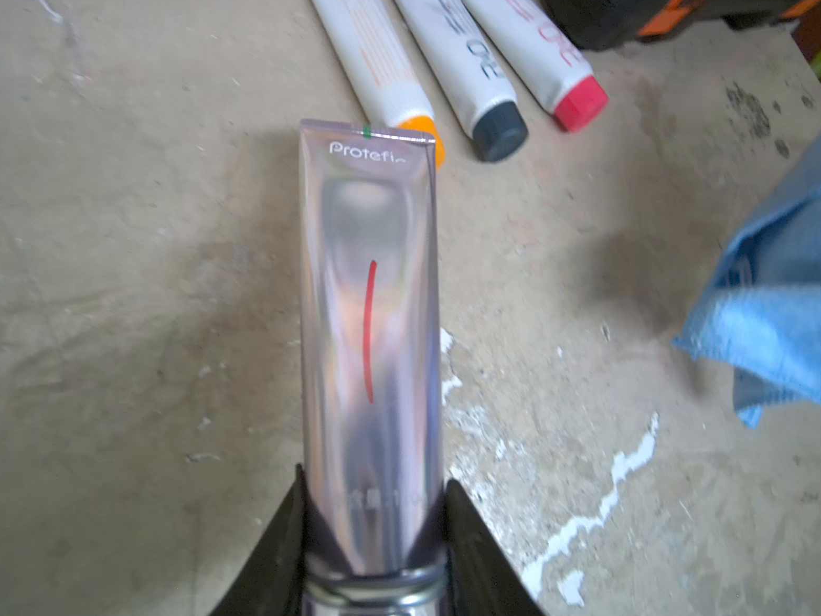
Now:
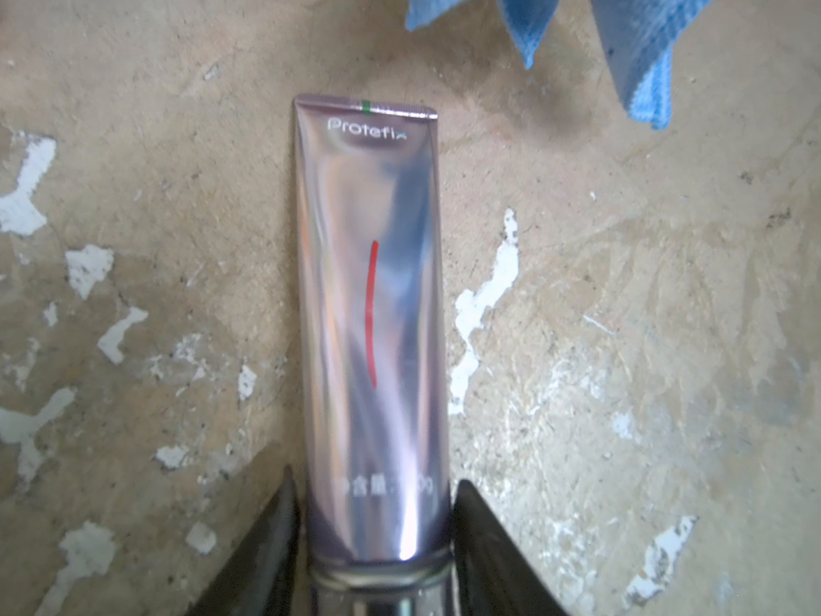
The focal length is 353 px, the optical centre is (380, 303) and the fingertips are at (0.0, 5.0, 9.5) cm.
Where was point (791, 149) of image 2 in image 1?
out of view
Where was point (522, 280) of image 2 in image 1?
[652, 462]
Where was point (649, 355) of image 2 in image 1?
[709, 545]
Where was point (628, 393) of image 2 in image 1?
[692, 563]
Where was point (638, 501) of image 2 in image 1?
out of view
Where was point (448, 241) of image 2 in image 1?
[618, 416]
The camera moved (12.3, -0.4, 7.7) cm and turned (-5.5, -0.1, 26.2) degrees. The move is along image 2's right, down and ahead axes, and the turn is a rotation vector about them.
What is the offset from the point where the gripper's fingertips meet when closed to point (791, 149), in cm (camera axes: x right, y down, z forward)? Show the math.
In image 1: out of view, so can't triangulate
Estimated depth: about 16.9 cm
Right of the camera: about 19.8 cm
Down from the camera: about -6.9 cm
From the fingertips = (right, down, depth) - fingertips = (19.8, -6.9, 16.9) - (0.0, 5.0, 9.5) = (19.8, -11.9, 7.4) cm
Would closing now pinch that exact spot? no
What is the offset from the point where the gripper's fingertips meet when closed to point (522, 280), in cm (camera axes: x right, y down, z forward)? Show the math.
In image 1: (652, 462)
Lens distortion: small
Corrected for the turn = (652, 462) rotated by (5.5, 0.1, -26.2) degrees = (681, 292)
Shift in x = 681 - 522 = 159 px
Pixels from centre = 681 - 380 = 301 px
Depth = (focal length * move right - pixels from centre * move ahead) / shift = (353 * 12.3 - 301 * 7.7) / 159 = (4341.9 - 2317.7) / 159 = 2024.2 / 159 = 12.7 cm
Right of the camera = (x - centre x) * depth / focal length = (522 - 380) * 12.7 / 353 = 5.1 cm
Down from the camera = (y - centre y) * depth / focal length = (280 - 303) * 12.7 / 353 = -0.8 cm
From the fingertips = (right, down, depth) - fingertips = (5.1, -0.8, 12.7) - (0.0, 5.0, 9.5) = (5.1, -5.8, 3.2) cm
Would closing now pinch that exact spot? no
